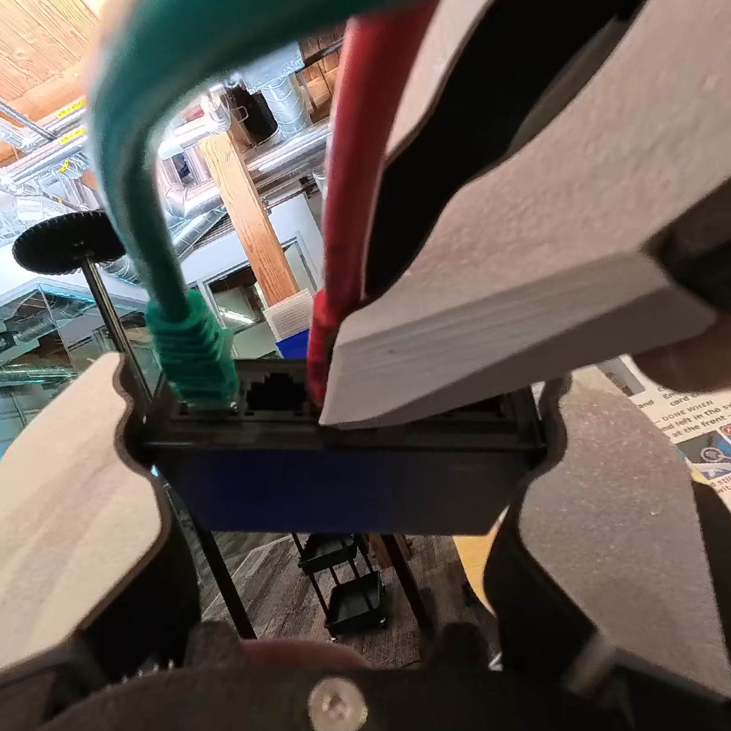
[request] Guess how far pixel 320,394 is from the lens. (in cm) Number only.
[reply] 9.7
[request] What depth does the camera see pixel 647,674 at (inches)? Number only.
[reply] 2.2
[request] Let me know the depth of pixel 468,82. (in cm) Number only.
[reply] 6.9
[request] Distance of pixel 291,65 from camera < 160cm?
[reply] no
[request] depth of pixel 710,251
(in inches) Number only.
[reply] 1.4
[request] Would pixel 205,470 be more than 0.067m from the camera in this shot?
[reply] yes
